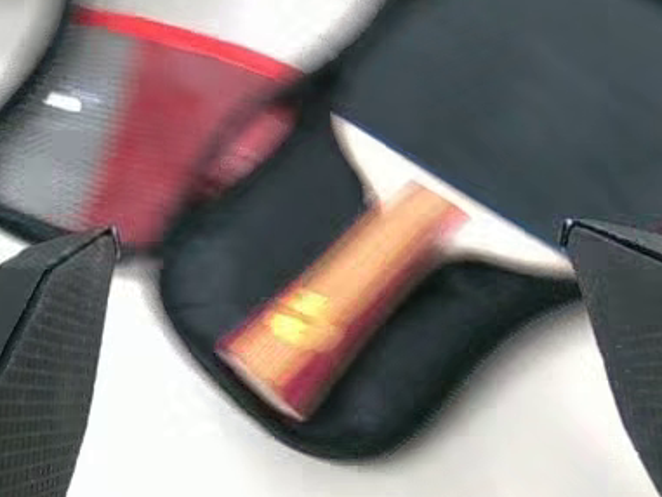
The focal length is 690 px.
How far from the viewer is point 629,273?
9.2 centimetres

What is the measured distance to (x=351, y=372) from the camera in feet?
0.741

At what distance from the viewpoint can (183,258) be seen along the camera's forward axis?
0.824 ft

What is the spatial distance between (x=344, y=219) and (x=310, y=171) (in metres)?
0.025

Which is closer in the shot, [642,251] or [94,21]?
[642,251]

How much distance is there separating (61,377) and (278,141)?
200 millimetres

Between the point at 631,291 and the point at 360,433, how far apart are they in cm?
14.2

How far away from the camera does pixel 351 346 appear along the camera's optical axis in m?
0.228

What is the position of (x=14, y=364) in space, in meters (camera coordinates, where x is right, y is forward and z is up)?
(-0.031, 0.065, -0.011)

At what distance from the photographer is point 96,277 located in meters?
0.094

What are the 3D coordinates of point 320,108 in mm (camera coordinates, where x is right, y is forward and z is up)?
(-4, 274, 56)

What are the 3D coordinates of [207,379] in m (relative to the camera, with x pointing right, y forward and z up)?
(-0.043, 0.241, -0.046)

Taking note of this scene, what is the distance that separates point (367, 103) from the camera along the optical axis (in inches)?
10.73

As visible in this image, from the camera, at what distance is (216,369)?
23.4 cm

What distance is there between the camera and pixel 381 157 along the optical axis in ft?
0.857

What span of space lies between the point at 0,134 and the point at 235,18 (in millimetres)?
122

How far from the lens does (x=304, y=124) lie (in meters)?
0.272

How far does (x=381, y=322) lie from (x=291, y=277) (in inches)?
1.40

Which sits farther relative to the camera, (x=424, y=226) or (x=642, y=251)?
(x=424, y=226)

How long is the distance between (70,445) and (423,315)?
0.162 m
